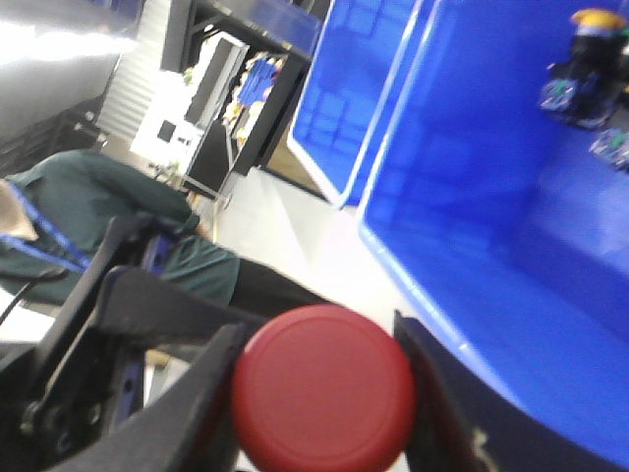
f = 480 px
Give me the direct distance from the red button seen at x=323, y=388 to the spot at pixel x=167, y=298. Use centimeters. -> roughly 8 centimeters
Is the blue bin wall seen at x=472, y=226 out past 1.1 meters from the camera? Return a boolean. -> False
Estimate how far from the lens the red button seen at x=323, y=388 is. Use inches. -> I'd say 4 inches.
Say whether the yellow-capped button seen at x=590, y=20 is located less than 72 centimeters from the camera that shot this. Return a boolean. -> True
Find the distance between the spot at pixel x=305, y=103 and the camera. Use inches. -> Close to 35 inches.
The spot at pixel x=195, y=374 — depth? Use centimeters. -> That's 9 centimeters.
